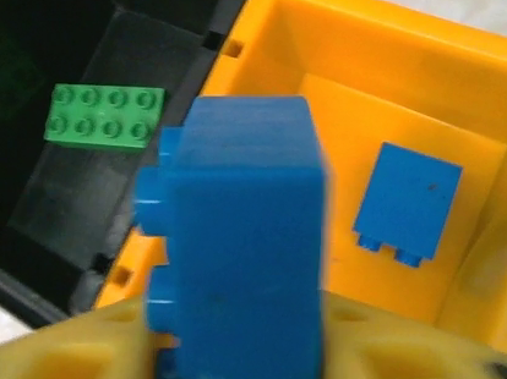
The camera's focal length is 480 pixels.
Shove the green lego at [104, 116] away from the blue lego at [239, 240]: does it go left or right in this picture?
left
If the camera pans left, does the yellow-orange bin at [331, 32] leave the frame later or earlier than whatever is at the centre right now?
earlier
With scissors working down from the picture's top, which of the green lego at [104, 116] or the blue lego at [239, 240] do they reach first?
the green lego
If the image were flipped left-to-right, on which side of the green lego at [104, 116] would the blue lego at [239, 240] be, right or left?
left
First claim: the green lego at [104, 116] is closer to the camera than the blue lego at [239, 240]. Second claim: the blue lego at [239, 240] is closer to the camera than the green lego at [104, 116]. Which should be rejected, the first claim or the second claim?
the first claim
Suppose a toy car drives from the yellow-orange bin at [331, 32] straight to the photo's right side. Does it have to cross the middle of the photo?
no
